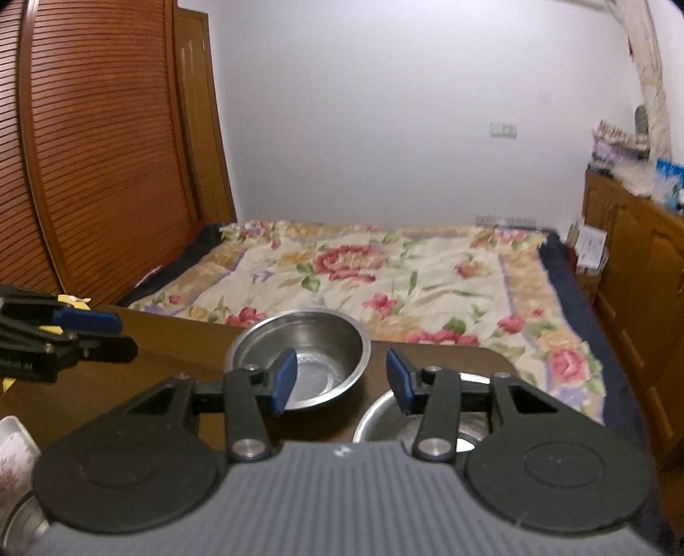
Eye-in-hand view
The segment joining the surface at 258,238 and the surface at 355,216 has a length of 0.98 metres.
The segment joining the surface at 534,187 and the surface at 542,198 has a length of 0.10 metres.
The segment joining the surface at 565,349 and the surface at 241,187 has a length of 2.37 metres.
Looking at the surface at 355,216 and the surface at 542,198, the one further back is the surface at 355,216.
